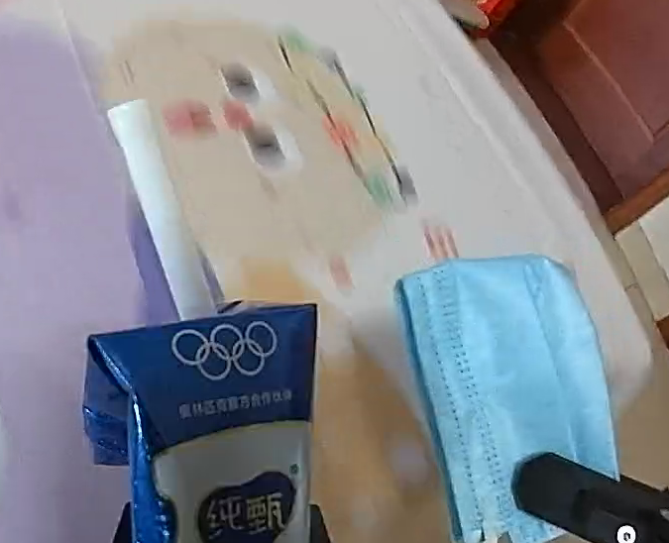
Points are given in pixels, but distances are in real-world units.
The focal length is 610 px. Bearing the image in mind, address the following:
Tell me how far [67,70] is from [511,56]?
6.814ft

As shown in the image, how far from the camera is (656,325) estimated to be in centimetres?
164.2

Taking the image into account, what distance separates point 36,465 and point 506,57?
7.117 feet

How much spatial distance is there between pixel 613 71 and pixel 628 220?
55.7 centimetres

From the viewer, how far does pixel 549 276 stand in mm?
193

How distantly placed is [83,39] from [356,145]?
0.152 meters

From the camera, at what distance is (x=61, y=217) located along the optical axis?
228 millimetres

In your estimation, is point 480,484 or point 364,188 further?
point 364,188

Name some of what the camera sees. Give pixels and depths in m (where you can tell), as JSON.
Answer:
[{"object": "white straw", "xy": [158, 201]}, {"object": "yogurt carton", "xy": [232, 528], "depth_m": 0.092}]

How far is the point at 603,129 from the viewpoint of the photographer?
6.502 ft

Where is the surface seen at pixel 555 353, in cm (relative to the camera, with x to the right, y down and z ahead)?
(7.1, 2.4, 18.7)

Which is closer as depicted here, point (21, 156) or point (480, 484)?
point (480, 484)

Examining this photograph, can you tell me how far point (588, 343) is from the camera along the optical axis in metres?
0.186

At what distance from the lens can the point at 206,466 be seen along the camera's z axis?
96mm

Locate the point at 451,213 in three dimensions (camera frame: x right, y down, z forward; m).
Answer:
(0.065, -0.033, 0.334)

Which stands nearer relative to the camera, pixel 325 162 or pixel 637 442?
pixel 325 162

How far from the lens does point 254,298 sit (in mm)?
250

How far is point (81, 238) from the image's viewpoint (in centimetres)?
22.7
